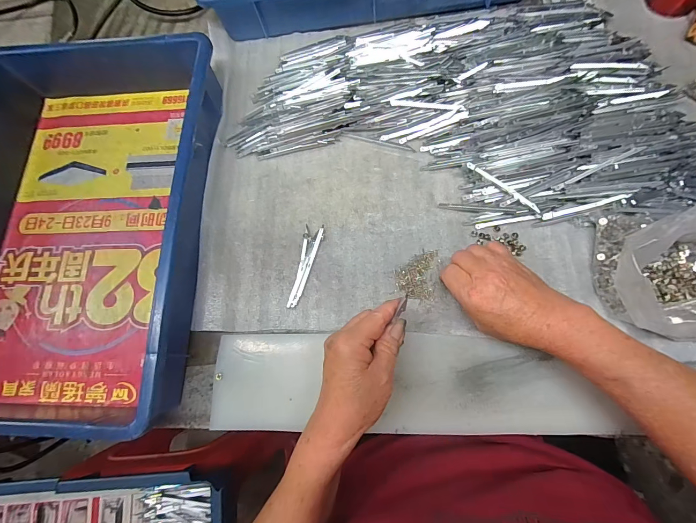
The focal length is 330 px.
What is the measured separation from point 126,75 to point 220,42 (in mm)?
125

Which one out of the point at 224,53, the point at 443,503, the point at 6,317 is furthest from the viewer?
the point at 224,53

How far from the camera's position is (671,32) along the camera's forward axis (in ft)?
1.321

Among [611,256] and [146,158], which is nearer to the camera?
[611,256]

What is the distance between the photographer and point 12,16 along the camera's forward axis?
0.495 metres

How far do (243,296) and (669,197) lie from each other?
45.5cm

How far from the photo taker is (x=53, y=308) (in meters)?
0.382

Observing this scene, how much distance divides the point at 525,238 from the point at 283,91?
0.333m

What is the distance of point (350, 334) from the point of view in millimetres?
264

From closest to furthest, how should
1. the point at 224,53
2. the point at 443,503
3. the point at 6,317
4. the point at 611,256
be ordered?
the point at 443,503
the point at 611,256
the point at 6,317
the point at 224,53

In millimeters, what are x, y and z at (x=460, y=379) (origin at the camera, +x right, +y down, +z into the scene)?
(108, 114, 322)

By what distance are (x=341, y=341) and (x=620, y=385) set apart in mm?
210

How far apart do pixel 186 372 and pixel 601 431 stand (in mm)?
402

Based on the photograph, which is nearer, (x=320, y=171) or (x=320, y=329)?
(x=320, y=329)

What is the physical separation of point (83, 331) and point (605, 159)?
1.936 feet

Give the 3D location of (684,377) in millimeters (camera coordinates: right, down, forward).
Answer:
(241, 83, 240)

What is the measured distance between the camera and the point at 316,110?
1.299 ft

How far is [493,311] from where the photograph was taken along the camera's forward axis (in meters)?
0.289

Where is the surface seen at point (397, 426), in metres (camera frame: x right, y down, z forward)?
(0.047, 0.155, 0.316)

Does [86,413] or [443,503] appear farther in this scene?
[86,413]

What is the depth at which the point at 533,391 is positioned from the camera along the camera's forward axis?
31.3 centimetres

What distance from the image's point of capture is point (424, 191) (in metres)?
0.386

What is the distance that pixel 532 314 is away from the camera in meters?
0.281
